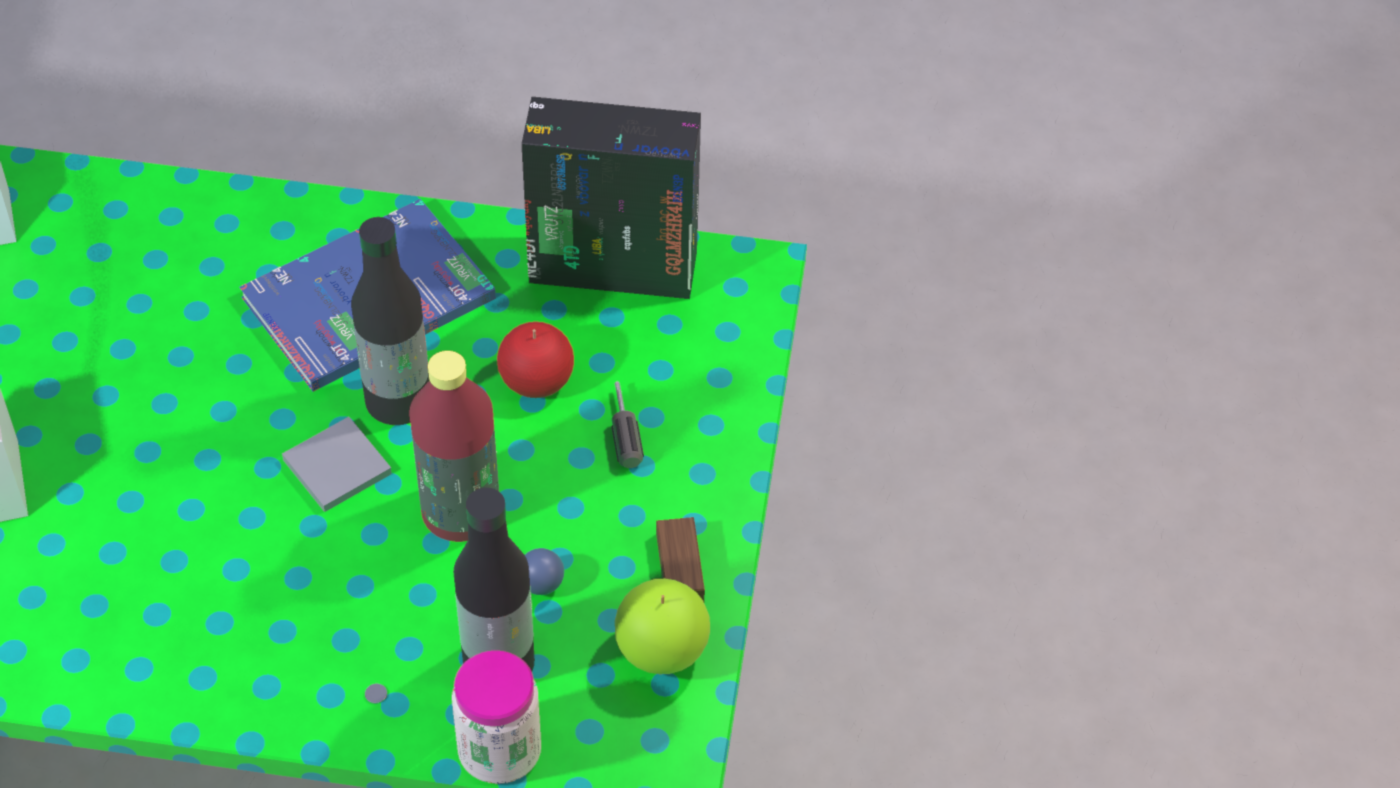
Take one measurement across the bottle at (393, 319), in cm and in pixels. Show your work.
Real span: about 5.8 cm
Edge pixels: (354, 325), (422, 316)
Span in the image = sqrt((422 - 354)^2 + (325 - 316)^2) = 69 px
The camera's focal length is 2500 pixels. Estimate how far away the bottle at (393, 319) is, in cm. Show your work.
Distance from the camera = focal length * real span / span in the image = 2500 * 5.8 / 69 = 210.1 cm
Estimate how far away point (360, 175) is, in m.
3.372
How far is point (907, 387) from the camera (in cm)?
317.3
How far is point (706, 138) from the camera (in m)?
3.427
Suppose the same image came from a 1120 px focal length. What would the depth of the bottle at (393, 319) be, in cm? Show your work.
Distance from the camera = focal length * real span / span in the image = 1120 * 5.8 / 69 = 94.1 cm
